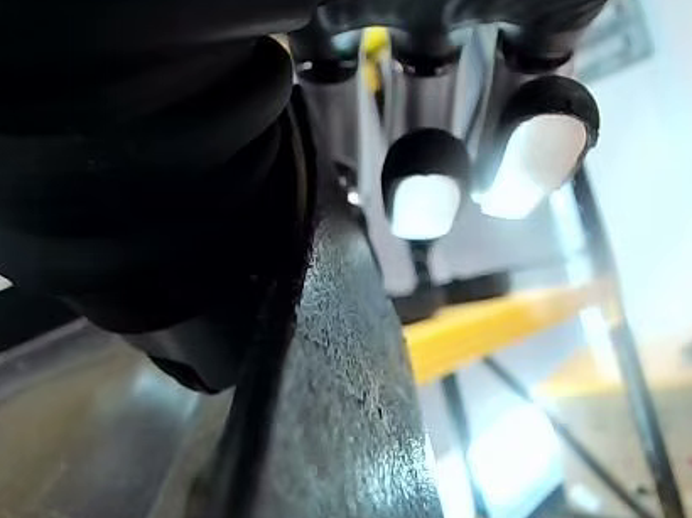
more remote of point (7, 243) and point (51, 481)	point (51, 481)
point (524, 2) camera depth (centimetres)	8.3
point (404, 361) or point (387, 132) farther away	point (387, 132)
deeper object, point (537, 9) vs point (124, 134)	point (537, 9)
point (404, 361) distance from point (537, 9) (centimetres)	6.4
